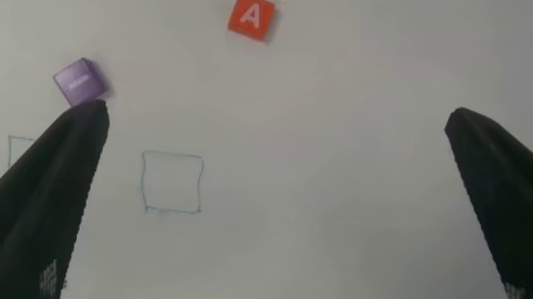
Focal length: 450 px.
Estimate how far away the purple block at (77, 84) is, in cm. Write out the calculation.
Real size ≈ 3.3 cm
Endpoints: (63, 93), (98, 72)
Apparent size = √((98 − 63)² + (93 − 72)²) = 41 px
Distance = focal length × real size / apparent size = 450 × 3.3 / 41 = 36.2 cm
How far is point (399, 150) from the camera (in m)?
0.377
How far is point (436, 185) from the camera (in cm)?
37.9
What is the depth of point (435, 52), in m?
0.375
